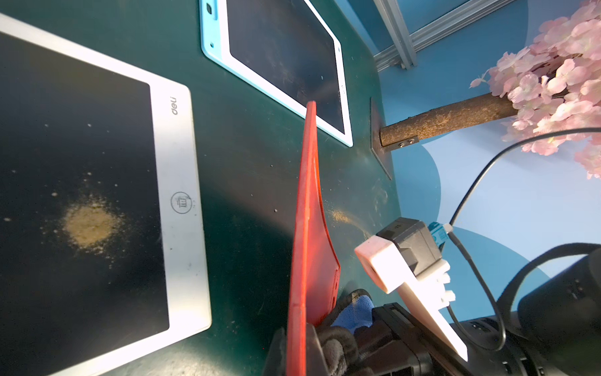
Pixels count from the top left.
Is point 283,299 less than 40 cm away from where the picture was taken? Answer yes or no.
Yes.
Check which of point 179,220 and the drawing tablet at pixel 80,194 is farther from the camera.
point 179,220
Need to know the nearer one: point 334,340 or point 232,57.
point 334,340
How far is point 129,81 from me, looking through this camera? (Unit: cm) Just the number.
12.9
